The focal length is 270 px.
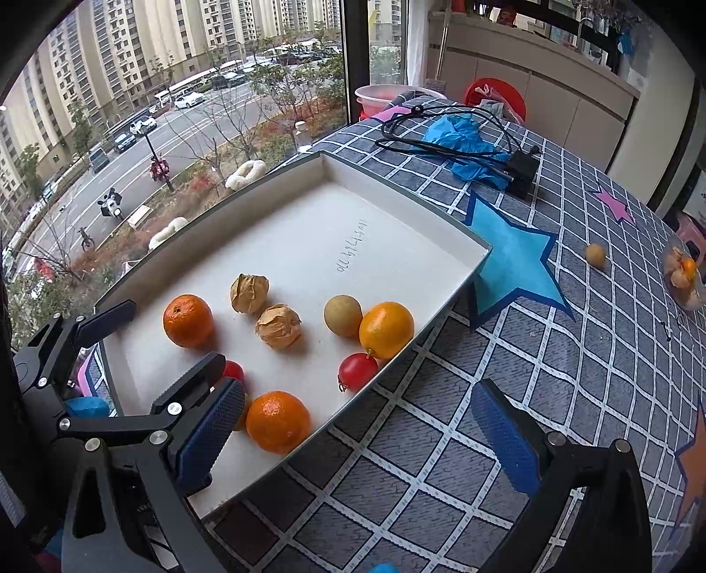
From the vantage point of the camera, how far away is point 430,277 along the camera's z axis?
0.210 metres

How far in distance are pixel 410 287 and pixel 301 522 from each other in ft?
0.603

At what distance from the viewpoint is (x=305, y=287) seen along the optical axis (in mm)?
209

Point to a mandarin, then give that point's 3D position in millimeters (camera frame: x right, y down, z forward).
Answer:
(188,321), at (-114, 14, 160)

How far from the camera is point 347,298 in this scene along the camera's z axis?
17.9 centimetres

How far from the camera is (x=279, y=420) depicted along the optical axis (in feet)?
0.421

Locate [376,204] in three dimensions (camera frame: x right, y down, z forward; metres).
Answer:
(0.020, -0.095, 0.256)

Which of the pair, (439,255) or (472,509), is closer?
(472,509)

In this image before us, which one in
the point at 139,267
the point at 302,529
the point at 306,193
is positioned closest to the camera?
the point at 302,529

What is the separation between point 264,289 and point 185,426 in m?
0.129

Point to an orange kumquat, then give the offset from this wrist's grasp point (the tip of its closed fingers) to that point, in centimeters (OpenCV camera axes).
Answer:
[386,329], offset (1.6, -2.0, 2.7)

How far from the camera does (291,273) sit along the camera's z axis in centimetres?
21.5

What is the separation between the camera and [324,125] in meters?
1.052

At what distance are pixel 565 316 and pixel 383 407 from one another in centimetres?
17.6

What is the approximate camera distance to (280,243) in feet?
0.770

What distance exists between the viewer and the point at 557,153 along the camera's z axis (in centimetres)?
36.4

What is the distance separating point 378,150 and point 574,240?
27.4cm

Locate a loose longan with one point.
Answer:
[595,254]

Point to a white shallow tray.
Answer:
[397, 203]

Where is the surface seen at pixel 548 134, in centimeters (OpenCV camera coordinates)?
(101.3, -88.2, 96.4)

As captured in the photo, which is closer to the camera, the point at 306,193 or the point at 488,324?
the point at 488,324
